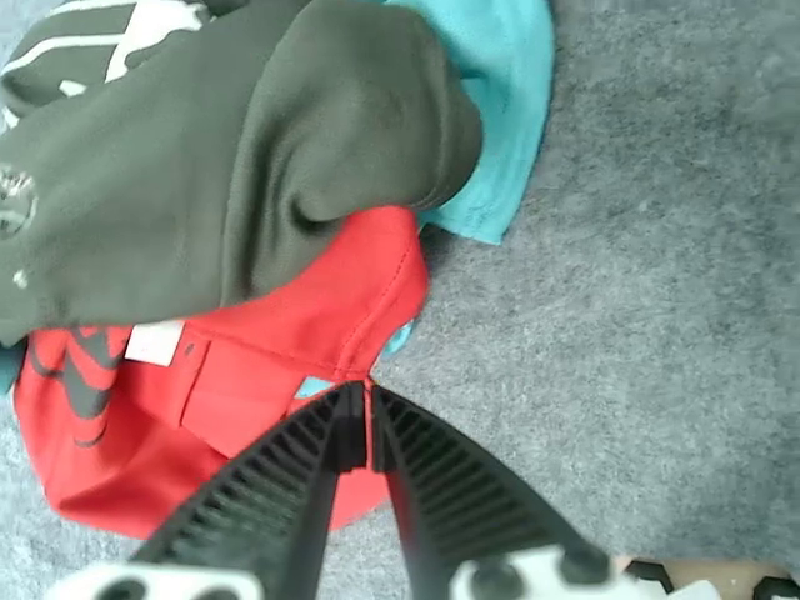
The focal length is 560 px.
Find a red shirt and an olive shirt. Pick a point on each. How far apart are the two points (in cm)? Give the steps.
Red shirt: at (289, 339), depth ≈ 20.4 cm
Olive shirt: at (251, 164), depth ≈ 16.8 cm
Difference across the image ≈ 5.4 cm
Depth difference = 20.4 - 16.8 = 3.6 cm
Total distance = √(difference across the image² + depth difference²) = √(5.4² + 3.6²) = 6.5 cm
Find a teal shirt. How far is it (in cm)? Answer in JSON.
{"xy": [500, 75], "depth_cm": 21.7}
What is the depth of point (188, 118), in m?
0.17
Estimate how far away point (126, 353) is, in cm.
18.9
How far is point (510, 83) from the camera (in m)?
0.22
